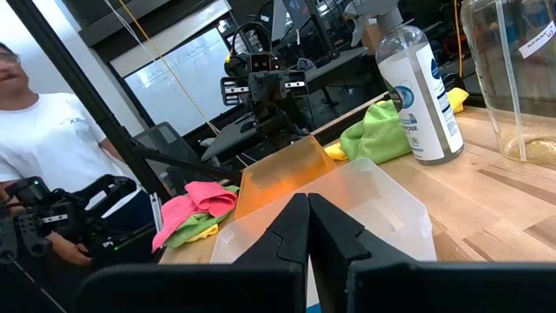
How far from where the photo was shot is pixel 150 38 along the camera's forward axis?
3557 mm

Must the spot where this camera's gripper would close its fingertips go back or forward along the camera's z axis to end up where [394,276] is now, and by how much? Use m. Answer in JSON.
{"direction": "back", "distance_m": 0.068}

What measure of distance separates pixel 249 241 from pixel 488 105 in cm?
37.7

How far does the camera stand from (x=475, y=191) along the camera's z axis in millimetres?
343

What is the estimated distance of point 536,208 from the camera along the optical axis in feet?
0.930

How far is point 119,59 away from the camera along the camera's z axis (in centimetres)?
354.1

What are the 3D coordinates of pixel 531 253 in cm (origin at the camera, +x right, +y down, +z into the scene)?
(22.0, 8.5, 24.8)

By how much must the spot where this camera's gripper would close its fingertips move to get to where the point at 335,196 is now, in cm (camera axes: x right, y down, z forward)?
(7.2, 4.0, 32.6)

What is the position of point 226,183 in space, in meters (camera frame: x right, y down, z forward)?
(-0.154, 0.070, 0.785)

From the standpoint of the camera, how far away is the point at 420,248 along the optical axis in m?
0.251

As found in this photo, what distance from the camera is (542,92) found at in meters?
0.299

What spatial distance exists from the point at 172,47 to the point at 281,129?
11.430ft

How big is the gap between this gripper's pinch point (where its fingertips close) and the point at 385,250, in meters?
0.047

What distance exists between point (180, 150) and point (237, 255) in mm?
2658

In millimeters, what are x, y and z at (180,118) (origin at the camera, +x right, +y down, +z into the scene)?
(-1369, -525, 3801)

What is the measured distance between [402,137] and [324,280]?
467 millimetres

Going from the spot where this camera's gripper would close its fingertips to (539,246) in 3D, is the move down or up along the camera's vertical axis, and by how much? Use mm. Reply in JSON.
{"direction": "down", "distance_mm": 60}

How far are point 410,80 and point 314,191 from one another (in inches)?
8.17

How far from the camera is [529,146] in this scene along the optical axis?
33.2 cm

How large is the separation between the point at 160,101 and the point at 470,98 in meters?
3.771

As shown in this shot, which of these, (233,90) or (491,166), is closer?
(491,166)

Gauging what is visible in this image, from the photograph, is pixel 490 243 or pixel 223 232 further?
pixel 223 232

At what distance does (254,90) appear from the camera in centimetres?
55.1

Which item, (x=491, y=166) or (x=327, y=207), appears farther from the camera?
(x=491, y=166)

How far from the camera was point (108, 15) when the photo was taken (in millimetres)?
3436

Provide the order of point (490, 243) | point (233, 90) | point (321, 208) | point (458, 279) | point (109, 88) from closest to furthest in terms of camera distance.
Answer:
point (458, 279), point (321, 208), point (490, 243), point (233, 90), point (109, 88)

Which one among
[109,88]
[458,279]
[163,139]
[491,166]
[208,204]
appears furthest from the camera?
[109,88]
